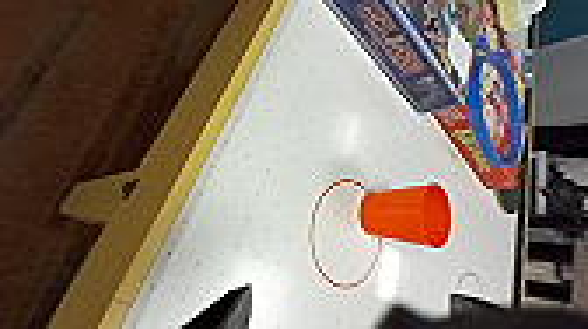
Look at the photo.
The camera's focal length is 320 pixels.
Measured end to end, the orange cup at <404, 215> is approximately 10.2 cm.
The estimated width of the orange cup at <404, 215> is 5.2 cm.
